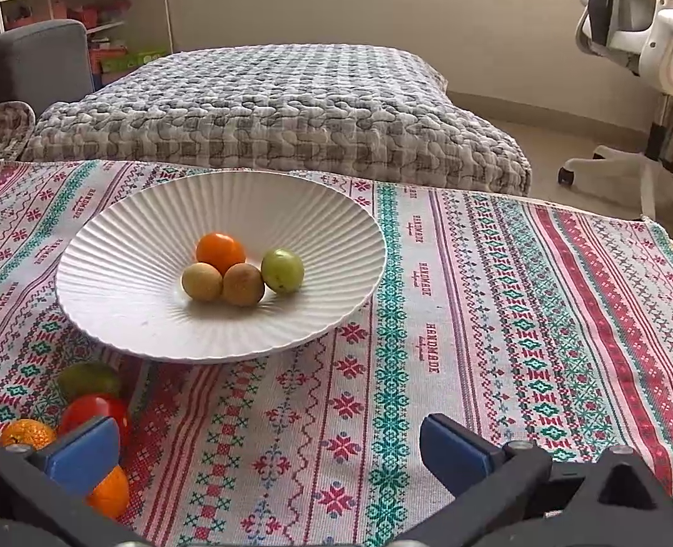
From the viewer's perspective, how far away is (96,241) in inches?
11.47

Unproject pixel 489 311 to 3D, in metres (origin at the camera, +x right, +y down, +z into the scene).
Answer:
(0.104, 0.024, 0.303)

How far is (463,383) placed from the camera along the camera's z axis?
0.252 metres

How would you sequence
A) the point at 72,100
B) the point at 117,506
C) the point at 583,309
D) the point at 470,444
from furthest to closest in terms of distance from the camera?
the point at 72,100, the point at 583,309, the point at 117,506, the point at 470,444

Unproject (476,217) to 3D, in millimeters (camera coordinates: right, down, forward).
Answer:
(128, -51, 408)

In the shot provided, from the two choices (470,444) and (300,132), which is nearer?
(470,444)

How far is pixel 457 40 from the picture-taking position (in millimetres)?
1697

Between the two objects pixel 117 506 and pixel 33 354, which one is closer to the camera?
pixel 117 506

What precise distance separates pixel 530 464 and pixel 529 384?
18.8 cm

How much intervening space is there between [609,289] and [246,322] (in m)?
0.287

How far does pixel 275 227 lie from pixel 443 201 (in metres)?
0.168

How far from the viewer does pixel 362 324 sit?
284 mm

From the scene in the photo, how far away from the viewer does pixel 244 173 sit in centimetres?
36.6

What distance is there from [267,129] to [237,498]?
1.213 feet

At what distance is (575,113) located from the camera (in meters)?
1.777

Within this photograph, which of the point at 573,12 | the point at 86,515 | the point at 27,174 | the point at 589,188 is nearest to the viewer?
the point at 86,515

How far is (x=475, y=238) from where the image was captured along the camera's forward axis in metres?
0.385

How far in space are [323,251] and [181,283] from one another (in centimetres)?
9.6

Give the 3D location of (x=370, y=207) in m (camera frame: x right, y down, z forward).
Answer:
(0.031, -0.058, 0.408)

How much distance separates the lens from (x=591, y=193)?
4.269 feet

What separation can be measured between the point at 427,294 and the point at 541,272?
0.358 feet

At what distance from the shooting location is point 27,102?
1.629 feet

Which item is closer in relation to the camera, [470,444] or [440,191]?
[470,444]
